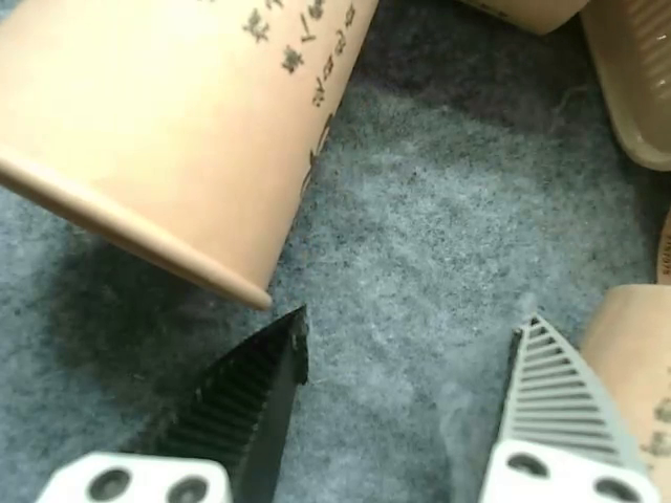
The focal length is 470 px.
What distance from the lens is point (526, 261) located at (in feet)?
0.47

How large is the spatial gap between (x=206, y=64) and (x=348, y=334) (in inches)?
3.25

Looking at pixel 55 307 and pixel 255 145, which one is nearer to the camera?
pixel 255 145

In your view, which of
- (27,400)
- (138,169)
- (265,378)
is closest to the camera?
(138,169)

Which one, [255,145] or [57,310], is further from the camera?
[57,310]

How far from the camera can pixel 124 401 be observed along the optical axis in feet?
0.43

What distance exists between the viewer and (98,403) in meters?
0.13

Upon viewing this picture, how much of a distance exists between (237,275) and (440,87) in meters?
0.10

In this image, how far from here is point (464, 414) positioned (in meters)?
0.14

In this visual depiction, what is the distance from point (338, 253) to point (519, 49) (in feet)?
0.28

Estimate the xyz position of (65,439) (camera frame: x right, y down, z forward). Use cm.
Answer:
(-7.3, 5.1, 12.8)

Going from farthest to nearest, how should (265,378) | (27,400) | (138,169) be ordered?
(27,400) → (265,378) → (138,169)

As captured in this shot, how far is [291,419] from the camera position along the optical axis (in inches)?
5.21

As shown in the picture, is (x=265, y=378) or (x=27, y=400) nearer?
(x=265, y=378)

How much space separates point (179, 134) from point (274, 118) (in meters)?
0.02

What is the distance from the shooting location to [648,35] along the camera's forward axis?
126 millimetres

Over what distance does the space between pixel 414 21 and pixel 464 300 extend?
87mm

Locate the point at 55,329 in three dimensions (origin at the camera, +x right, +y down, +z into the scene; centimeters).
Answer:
(-7.7, 2.1, 13.0)

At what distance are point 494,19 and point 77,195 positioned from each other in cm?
13.6

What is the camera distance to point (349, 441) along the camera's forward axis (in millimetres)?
134

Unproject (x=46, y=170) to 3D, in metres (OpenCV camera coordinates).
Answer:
(-0.041, -0.012, 0.068)

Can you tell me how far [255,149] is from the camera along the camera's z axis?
0.09 m

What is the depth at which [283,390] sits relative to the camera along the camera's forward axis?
10.6cm
